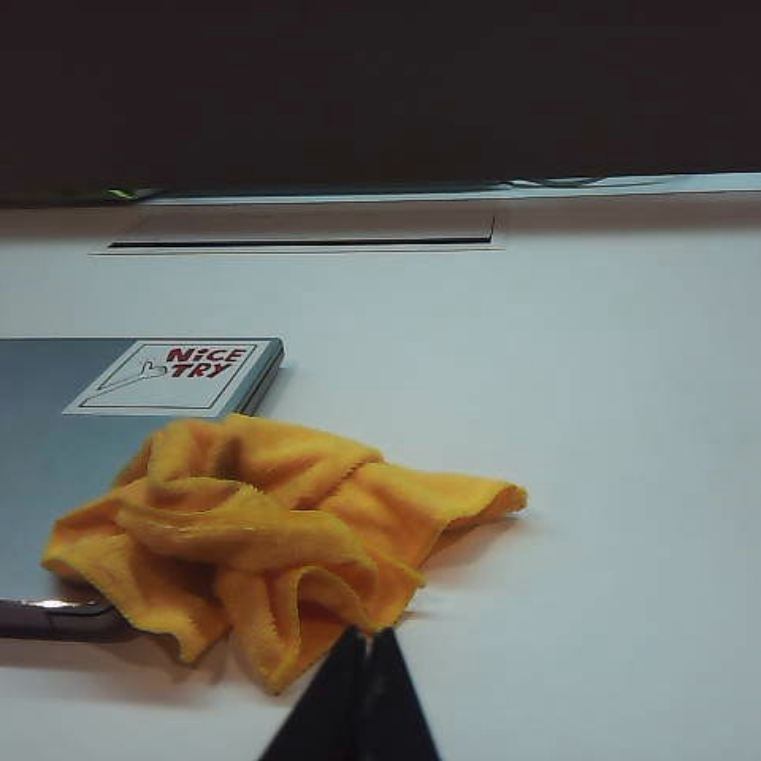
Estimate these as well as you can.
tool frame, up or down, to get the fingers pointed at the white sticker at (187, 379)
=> Down.
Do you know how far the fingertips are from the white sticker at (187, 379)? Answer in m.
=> ~0.357 metres.
